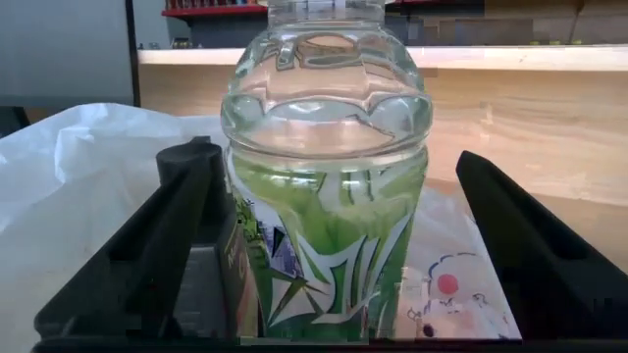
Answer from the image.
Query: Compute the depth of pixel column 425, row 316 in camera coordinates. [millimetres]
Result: ~313 millimeters
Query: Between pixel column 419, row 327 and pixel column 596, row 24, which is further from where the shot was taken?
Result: Pixel column 596, row 24
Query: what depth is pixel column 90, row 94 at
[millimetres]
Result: ~578 millimeters
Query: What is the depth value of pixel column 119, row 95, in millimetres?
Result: ~570 millimeters
